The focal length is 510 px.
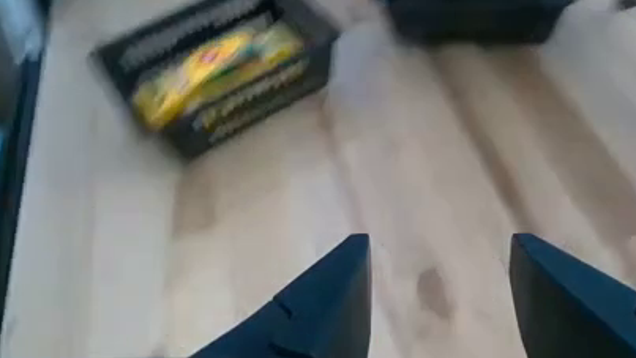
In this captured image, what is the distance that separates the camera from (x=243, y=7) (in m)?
0.410

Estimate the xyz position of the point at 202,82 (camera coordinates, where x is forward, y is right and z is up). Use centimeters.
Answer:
(38.7, -8.1, 7.0)

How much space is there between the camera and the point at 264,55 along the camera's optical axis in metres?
0.394

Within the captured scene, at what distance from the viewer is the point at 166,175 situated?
1.280 feet

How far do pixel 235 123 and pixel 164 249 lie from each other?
0.332 ft

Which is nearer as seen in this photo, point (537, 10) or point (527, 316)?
point (527, 316)

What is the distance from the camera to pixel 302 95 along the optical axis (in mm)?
403

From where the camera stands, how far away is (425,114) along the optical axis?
1.243ft

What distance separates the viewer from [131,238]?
364mm

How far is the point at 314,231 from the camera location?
338 millimetres

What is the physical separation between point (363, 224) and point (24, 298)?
8.48 inches

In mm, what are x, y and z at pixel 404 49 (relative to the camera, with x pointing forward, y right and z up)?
(426, 74, 110)

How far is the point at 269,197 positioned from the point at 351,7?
0.215 m

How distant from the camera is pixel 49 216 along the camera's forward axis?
38.8 cm

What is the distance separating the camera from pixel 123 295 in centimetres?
33.9

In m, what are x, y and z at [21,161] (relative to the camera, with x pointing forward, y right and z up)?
(0.426, -0.221, 0.014)

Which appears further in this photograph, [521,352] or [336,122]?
[336,122]

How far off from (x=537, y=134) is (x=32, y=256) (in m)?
0.353

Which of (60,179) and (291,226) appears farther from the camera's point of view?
(60,179)

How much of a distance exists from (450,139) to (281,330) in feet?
1.031

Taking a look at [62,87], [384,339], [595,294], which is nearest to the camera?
[595,294]

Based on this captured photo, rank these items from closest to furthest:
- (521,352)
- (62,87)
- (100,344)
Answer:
(521,352) < (100,344) < (62,87)
